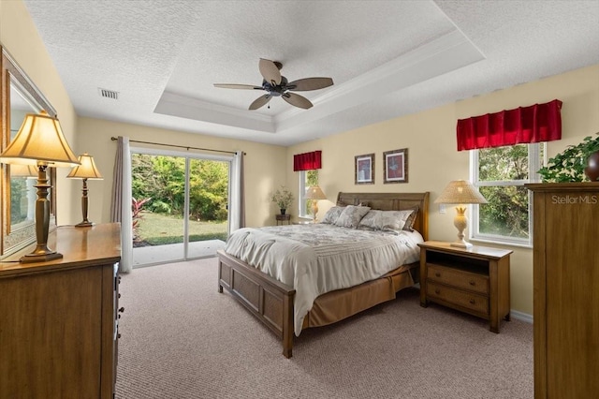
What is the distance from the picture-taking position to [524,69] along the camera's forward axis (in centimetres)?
251

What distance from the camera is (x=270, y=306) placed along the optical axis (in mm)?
2432

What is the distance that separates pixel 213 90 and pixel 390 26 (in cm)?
255

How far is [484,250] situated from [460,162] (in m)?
1.16

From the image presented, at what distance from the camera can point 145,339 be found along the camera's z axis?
235cm

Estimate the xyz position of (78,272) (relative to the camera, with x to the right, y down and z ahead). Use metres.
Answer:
(-0.97, 0.32, 1.12)

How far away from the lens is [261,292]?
8.35 ft

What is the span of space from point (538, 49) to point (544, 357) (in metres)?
2.37

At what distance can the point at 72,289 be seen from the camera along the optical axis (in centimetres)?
111

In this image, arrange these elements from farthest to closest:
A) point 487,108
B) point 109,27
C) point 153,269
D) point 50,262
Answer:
point 153,269, point 487,108, point 109,27, point 50,262

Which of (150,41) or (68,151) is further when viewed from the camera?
(150,41)

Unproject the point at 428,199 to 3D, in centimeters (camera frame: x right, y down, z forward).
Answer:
(183, -1, 364)

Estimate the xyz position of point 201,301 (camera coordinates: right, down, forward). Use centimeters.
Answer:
(-122, 126, 319)

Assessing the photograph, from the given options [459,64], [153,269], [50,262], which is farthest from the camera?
[153,269]

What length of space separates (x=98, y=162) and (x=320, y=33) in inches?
160

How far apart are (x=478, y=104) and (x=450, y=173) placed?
886 mm

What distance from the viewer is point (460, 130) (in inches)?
128

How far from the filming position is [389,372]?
1.94 meters

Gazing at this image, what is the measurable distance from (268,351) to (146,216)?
3799mm

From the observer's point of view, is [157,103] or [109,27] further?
[157,103]

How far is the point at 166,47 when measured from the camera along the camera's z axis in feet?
7.35

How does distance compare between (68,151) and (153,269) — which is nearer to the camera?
(68,151)

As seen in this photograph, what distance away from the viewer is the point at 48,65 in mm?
2275
